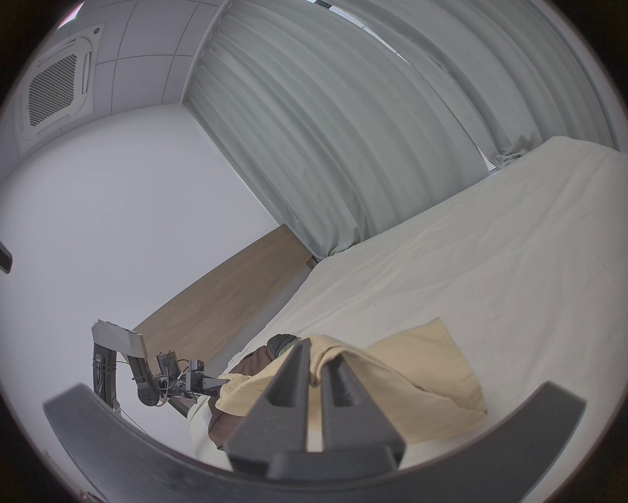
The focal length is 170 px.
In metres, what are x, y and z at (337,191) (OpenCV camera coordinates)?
(0.165, -0.420, 1.134)

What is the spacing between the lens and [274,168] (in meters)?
1.298

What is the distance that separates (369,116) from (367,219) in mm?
669

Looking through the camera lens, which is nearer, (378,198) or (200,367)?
(200,367)

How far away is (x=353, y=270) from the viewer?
2.886 feet

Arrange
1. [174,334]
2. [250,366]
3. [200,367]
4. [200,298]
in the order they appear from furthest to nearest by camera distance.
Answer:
[200,298] → [174,334] → [250,366] → [200,367]

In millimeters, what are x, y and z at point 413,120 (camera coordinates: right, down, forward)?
(548, -715, 691)

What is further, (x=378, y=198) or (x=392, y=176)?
(x=378, y=198)

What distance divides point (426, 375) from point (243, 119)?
1.819 metres

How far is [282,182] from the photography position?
132.9 centimetres

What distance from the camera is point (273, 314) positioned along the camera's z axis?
1.106 metres

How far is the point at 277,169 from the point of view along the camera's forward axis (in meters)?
1.294

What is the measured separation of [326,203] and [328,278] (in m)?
0.572

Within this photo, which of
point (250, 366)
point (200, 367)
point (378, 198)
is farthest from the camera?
point (378, 198)

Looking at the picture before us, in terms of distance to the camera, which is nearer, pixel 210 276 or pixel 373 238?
pixel 210 276

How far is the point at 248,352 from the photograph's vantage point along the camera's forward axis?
0.756 metres

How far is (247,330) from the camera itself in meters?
0.952

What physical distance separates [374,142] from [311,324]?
3.376 feet

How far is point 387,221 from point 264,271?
0.942m

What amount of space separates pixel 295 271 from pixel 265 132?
45.35 inches

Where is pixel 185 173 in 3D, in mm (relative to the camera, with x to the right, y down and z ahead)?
(-1056, -652, 1117)

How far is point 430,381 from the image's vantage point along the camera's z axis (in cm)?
20.2

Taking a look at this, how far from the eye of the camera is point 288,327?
764mm
